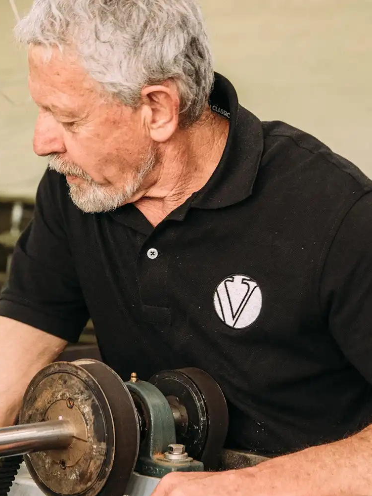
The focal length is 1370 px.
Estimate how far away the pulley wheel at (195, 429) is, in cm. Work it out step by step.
Endpoints: (168, 370), (216, 470)
True span ≈ 12.3 cm
Apparent span = √((216 − 168)² + (470 − 370)²) = 111 px
Depth = focal length × true span ÷ apparent span = 1370 × 12.3 ÷ 111 = 151.8 cm
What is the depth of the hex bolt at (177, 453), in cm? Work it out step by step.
Endpoints: (164, 457), (190, 457)
True span ≈ 2.8 cm
Apparent span = 190 − 164 = 26 px
Depth = focal length × true span ÷ apparent span = 1370 × 2.8 ÷ 26 = 147.5 cm
